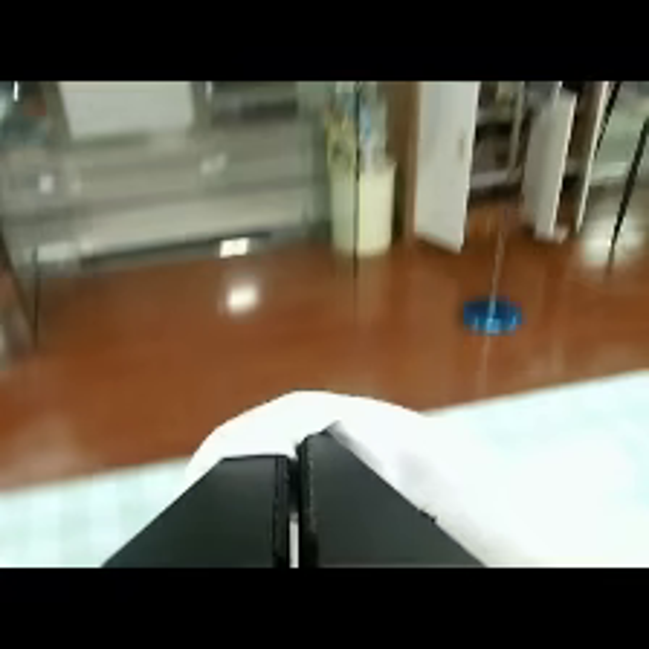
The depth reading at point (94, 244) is 237 cm.
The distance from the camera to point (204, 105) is 223 cm.
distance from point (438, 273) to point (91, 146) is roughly 119 cm
